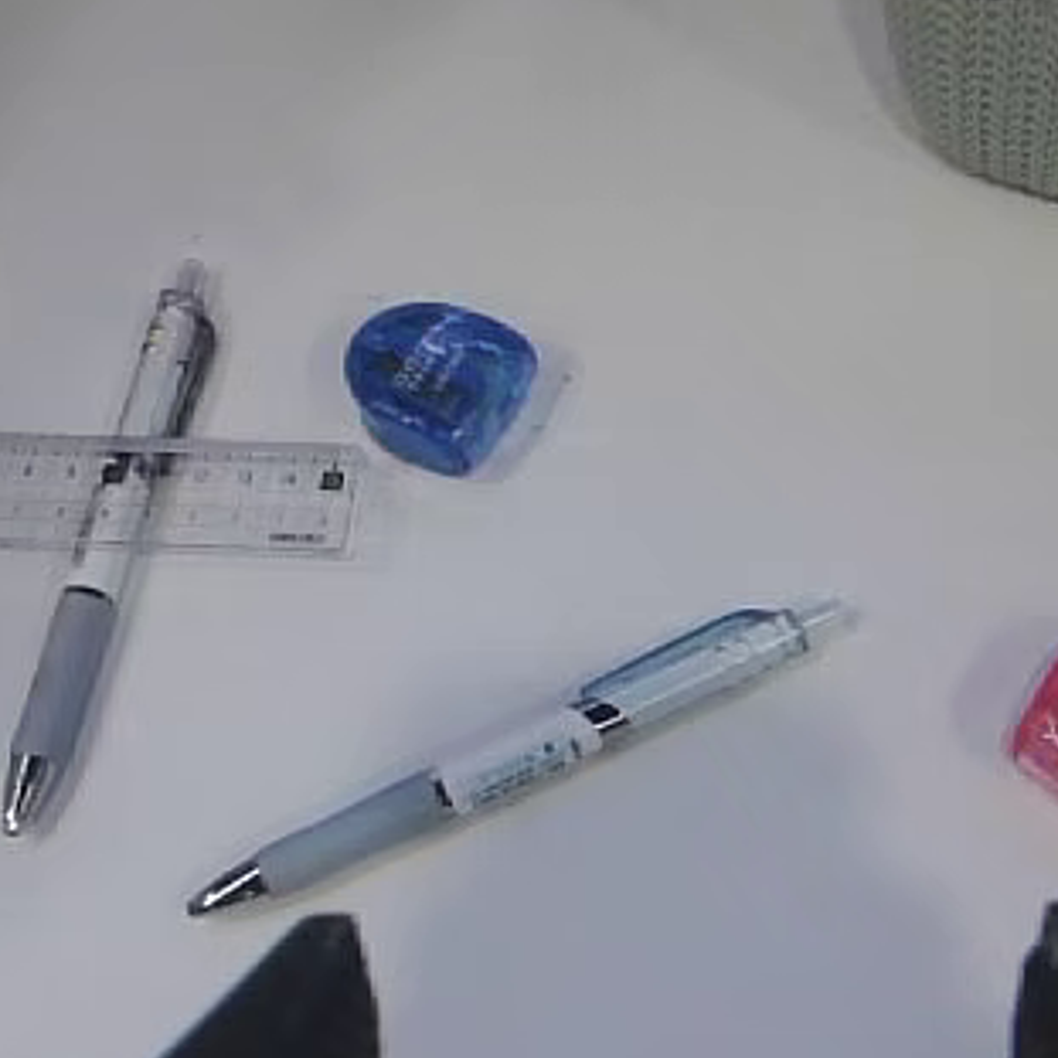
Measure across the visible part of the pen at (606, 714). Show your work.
True size ≈ 14.3 cm
Endpoints: (223, 910), (826, 603)
Size in pixels = √((826 - 223)² + (910 - 603)²) = 677 px
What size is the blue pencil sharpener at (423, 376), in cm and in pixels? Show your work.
True size ≈ 4.1 cm
Endpoints: (352, 341), (510, 420)
Size in pixels = √((510 - 352)² + (420 - 341)²) = 177 px
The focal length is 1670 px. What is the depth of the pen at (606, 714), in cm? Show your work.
Depth = focal length × true size / size in pixels = 1670 × 14.3 / 677 = 35.3 cm
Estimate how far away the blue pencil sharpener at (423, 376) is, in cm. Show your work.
Depth = focal length × true size / size in pixels = 1670 × 4.1 / 177 = 38.7 cm
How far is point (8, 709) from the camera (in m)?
0.37
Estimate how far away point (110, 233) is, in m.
0.43
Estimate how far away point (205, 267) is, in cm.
42.3
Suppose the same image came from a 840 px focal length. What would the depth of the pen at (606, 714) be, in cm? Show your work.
Depth = focal length × true size / size in pixels = 840 × 14.3 / 677 = 17.7 cm
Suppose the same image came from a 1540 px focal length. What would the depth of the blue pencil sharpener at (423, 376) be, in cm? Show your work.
Depth = focal length × true size / size in pixels = 1540 × 4.1 / 177 = 35.7 cm
